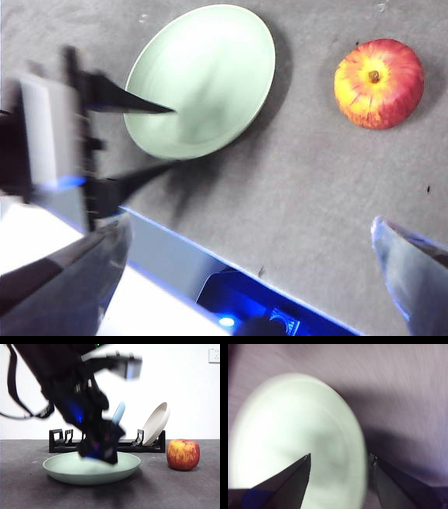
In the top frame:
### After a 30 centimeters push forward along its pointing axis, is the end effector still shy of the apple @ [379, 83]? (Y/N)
N

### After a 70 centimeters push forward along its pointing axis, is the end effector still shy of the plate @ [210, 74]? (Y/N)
N

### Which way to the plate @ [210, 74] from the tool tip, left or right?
left

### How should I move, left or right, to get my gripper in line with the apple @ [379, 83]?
right

